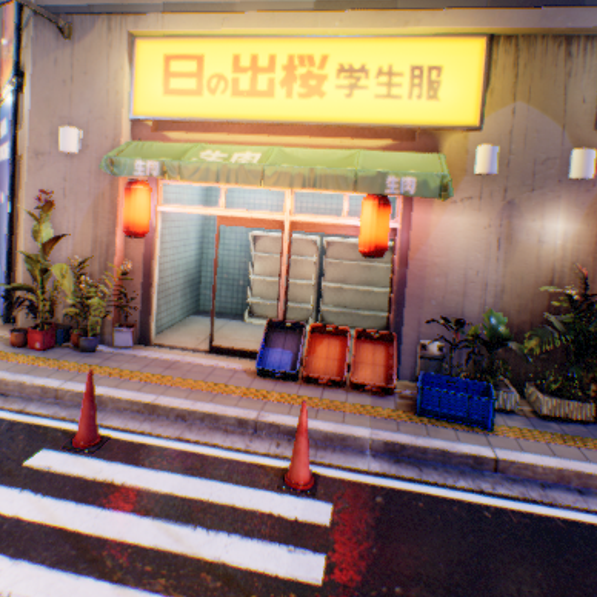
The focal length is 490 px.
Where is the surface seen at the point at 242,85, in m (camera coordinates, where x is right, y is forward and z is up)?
(-0.91, 7.55, 3.47)

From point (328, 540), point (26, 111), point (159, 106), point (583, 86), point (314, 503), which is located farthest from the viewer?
point (26, 111)

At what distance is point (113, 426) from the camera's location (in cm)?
619

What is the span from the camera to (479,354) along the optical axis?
7.52m

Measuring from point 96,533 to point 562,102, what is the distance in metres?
7.86

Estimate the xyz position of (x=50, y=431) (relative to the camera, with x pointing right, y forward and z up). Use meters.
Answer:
(-2.95, 5.93, -1.54)

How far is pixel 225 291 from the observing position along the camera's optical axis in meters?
11.6

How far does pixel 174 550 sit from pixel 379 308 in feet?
24.5

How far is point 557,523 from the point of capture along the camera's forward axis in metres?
5.23

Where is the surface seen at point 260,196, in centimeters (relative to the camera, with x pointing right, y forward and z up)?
(-88, 1107, 238)

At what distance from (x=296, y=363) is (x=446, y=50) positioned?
207 inches

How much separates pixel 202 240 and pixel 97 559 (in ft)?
26.5

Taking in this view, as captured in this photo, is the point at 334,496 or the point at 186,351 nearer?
the point at 334,496

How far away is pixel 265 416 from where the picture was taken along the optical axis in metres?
6.40

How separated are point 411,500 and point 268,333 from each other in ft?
11.9

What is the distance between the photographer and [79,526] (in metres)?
4.41

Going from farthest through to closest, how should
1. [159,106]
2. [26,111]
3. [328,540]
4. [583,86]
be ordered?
[26,111] > [159,106] > [583,86] > [328,540]

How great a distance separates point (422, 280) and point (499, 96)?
3.00 meters

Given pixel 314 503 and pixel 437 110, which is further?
pixel 437 110

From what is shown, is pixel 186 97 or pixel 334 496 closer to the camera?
pixel 334 496

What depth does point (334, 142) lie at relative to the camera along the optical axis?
302 inches

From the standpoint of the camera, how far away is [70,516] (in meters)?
4.53

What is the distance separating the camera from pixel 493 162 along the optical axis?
701cm
